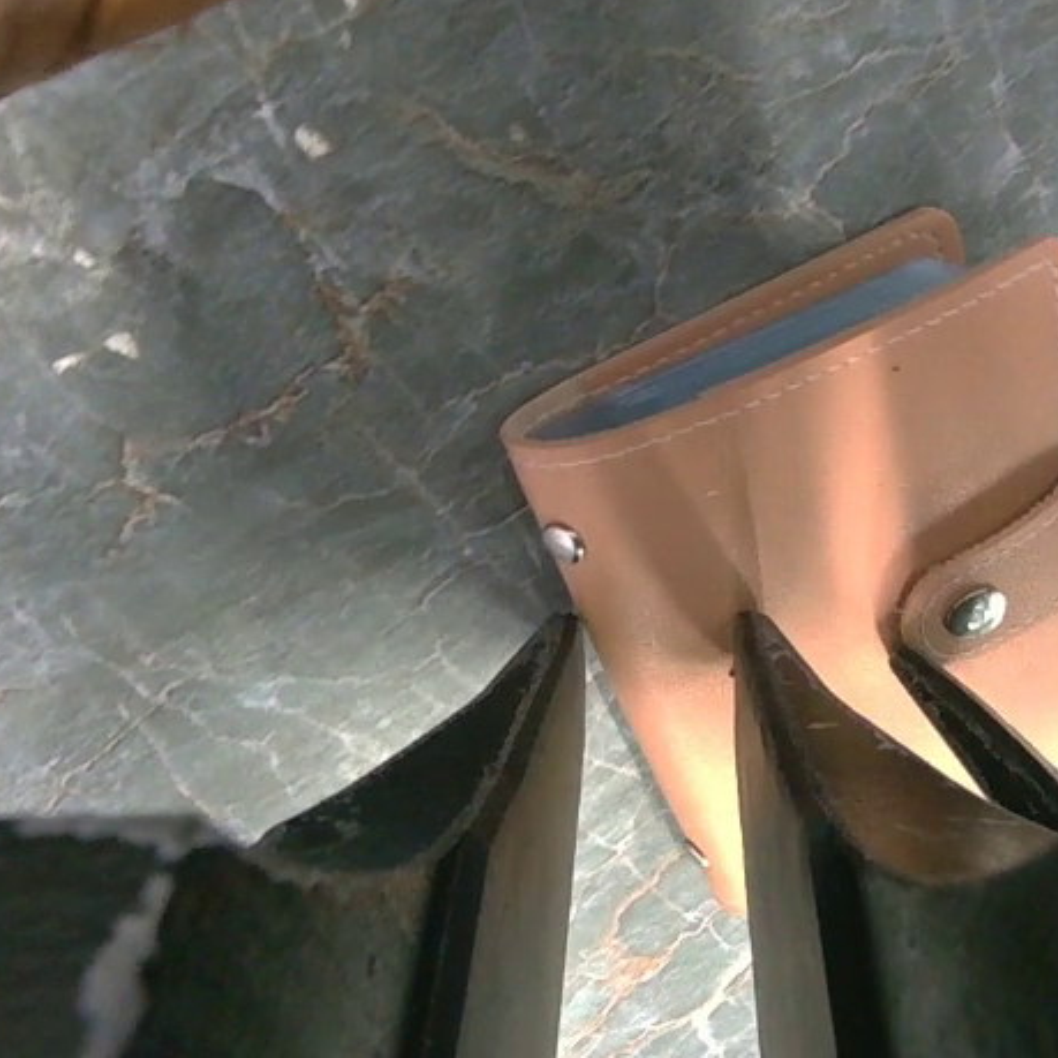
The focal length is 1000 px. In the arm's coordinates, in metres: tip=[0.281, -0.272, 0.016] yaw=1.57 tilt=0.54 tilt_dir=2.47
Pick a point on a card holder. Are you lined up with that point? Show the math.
Card holder: pixel (812, 464)
Going straight down, the gripper lands at: (655, 632)
Gap right in the image: about 0.019 m
Gap up in the image: about 0.030 m
Image right, in the arm's axes = (cos(yaw), sin(yaw)) = (cos(1.57), sin(1.57)) = (0.001, 1.000)
Image up, in the arm's axes = (-sin(yaw), cos(yaw)) = (-1.000, 0.001)
Move = gap right * image right + gap up * image up = 0.019 * (0.001, 1.000) + 0.030 * (-1.000, 0.001) = (-0.030, 0.019) m
New position = tip + move = (0.281, -0.272) + (-0.030, 0.019) = (0.251, -0.253) m
Distance to move = sqrt((-0.030)^2 + 0.019^2) = 0.036 m
Lined up (within 0.02 m)? 0.036 >= 0.02, so no
